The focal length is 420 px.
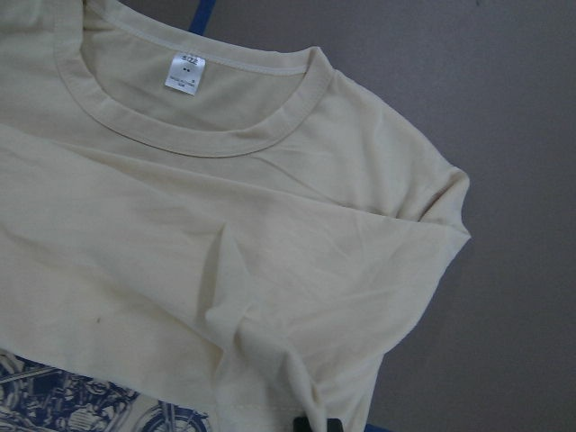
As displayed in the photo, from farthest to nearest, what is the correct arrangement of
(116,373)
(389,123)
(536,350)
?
(536,350), (389,123), (116,373)

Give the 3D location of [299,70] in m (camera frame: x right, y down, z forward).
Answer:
(0.008, -0.107, 0.303)

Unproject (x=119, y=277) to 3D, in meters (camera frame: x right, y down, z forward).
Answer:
(-0.105, 0.037, 0.259)

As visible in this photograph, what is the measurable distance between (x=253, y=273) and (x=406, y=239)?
10.9 centimetres

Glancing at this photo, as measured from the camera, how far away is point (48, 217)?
257 millimetres

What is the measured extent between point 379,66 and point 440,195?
0.355ft

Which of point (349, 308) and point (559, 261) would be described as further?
point (559, 261)

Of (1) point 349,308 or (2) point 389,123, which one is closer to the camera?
(1) point 349,308

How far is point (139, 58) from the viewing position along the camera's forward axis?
0.281 m

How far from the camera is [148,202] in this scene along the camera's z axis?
271 mm

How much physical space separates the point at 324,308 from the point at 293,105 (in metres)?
0.144

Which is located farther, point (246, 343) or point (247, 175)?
point (247, 175)

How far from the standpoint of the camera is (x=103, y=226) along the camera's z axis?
0.261 m

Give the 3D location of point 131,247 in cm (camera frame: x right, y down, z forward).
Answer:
(-9.8, 1.8, 26.2)

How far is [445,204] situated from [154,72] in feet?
0.732

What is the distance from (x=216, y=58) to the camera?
292 millimetres

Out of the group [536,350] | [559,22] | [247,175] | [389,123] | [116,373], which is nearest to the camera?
[116,373]

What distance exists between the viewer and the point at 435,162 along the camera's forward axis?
0.311 m

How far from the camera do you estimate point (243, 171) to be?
29.0 centimetres

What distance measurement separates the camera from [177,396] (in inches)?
9.95

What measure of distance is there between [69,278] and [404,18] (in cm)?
30.3

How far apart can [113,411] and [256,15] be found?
0.280m

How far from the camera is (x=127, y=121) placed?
0.277 m
